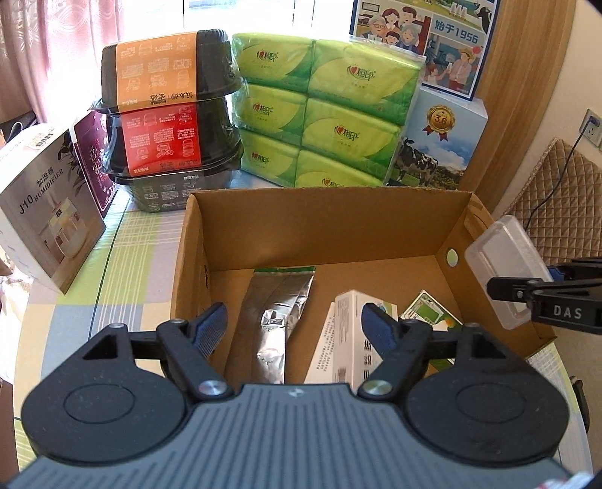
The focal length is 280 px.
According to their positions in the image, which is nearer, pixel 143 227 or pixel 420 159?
pixel 143 227

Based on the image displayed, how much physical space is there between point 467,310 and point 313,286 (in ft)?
0.709

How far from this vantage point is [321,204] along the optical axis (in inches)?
11.18

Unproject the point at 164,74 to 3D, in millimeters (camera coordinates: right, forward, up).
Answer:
(-150, 257, 190)

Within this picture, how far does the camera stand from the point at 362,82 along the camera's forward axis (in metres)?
0.291

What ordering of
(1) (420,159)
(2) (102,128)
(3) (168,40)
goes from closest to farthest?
1. (3) (168,40)
2. (2) (102,128)
3. (1) (420,159)

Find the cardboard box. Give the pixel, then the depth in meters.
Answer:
(320, 226), 0.309 meters

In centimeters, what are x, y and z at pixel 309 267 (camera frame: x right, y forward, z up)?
(1.6, 31.1, -3.2)

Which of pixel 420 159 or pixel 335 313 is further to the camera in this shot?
pixel 420 159

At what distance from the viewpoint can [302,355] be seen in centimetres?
28.7

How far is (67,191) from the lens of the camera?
0.879ft

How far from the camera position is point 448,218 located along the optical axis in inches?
13.00

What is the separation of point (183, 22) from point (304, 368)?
146.5cm

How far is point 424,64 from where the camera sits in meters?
0.265

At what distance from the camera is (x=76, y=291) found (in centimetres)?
29.5

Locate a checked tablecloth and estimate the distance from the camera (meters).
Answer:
[113, 241], 0.360 meters

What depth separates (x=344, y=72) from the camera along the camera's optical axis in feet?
0.961

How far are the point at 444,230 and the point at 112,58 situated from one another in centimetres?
48.5

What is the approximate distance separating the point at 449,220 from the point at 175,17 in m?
1.385
